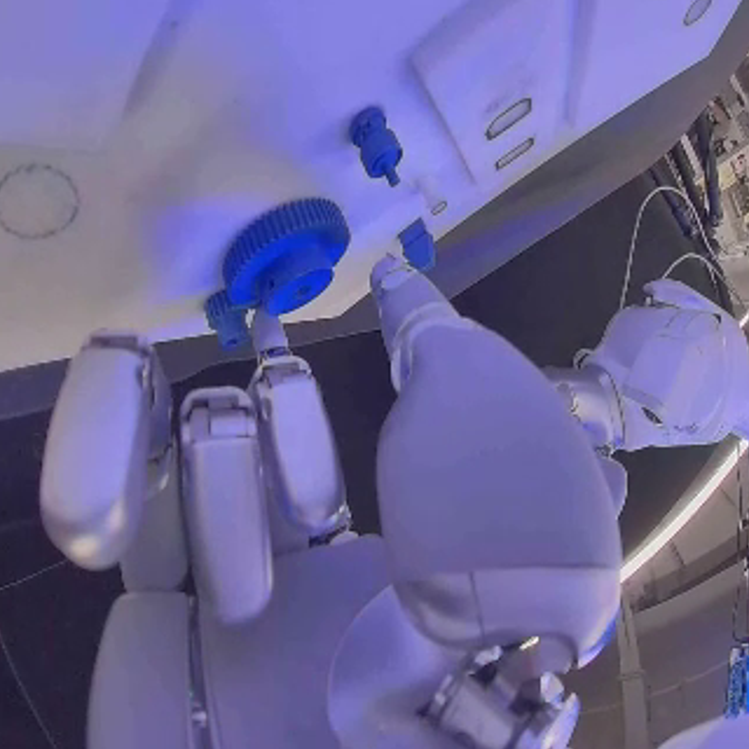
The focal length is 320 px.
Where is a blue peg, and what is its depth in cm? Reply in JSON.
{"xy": [375, 146], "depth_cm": 9.6}
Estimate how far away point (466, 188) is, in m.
0.191
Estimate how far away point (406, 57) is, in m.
0.080
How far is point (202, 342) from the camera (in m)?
0.195
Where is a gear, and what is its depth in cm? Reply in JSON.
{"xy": [286, 251], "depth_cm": 12.5}
